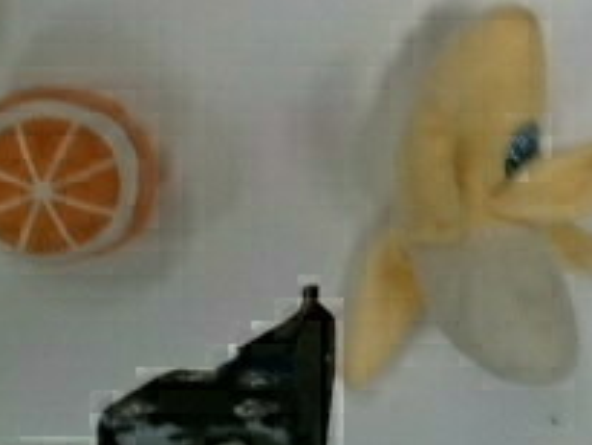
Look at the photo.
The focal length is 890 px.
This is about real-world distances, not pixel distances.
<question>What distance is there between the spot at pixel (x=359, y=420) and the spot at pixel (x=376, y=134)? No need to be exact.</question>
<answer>~98 mm</answer>
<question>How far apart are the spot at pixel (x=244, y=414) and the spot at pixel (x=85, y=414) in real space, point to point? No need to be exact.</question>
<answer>~218 mm</answer>
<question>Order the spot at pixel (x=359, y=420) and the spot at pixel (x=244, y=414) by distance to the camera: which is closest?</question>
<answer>the spot at pixel (x=244, y=414)</answer>
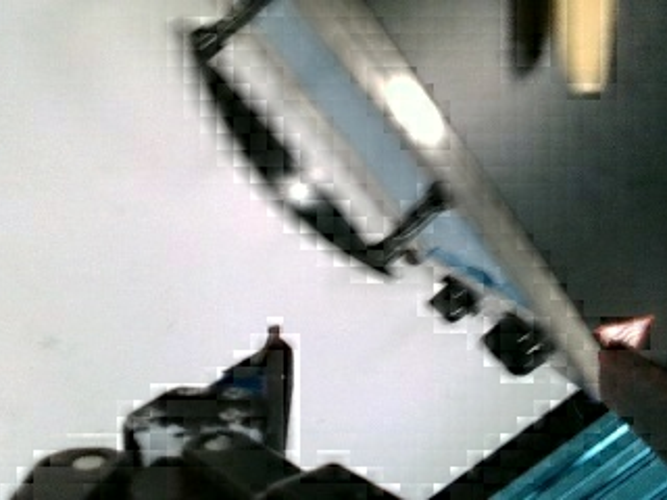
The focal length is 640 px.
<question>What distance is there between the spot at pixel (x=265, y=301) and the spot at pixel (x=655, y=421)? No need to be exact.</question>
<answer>~356 mm</answer>
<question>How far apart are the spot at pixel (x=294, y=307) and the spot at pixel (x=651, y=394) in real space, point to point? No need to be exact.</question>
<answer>~348 mm</answer>
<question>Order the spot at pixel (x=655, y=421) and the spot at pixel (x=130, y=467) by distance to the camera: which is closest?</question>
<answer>the spot at pixel (x=130, y=467)</answer>
